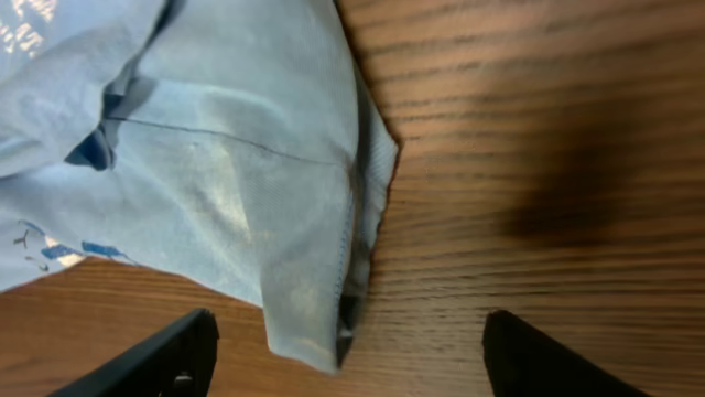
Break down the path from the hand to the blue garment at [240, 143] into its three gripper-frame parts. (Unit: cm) left: 3.9 cm; up: 3.5 cm; forward: 5.3 cm
